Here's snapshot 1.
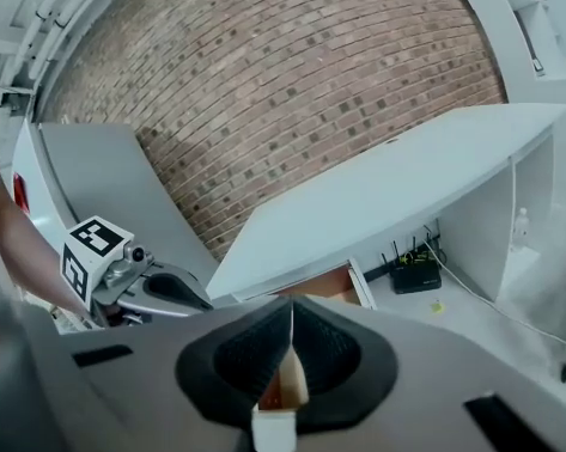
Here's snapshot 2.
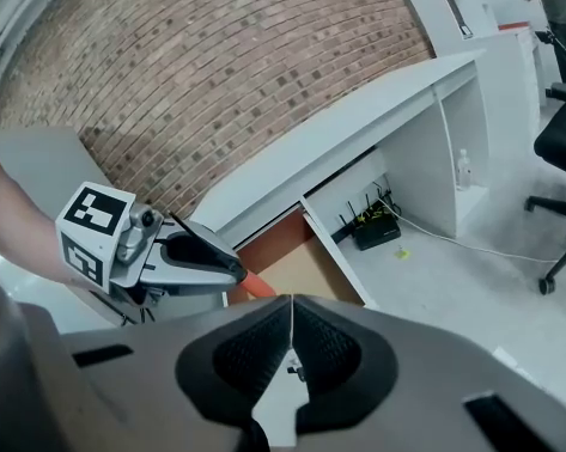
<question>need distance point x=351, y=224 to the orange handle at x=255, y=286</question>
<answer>101.2 cm</answer>
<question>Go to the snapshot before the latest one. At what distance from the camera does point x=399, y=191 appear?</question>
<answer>35.2 cm</answer>
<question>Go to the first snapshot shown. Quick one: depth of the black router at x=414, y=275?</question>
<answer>85.8 cm</answer>
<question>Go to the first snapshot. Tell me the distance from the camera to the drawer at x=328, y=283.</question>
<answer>47.1 cm</answer>
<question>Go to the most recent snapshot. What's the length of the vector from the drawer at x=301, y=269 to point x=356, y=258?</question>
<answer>60.9 cm</answer>
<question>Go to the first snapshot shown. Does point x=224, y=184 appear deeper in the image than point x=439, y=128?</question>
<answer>yes</answer>
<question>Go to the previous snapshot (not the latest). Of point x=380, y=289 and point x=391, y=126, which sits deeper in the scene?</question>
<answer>point x=380, y=289</answer>
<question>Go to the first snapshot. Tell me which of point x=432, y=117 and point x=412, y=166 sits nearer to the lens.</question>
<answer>point x=412, y=166</answer>
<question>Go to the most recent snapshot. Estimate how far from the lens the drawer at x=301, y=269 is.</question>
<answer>50.6 cm</answer>
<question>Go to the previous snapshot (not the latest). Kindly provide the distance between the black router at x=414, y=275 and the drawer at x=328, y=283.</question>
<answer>72.3 cm</answer>
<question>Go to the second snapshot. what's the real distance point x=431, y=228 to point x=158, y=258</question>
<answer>110.9 cm</answer>
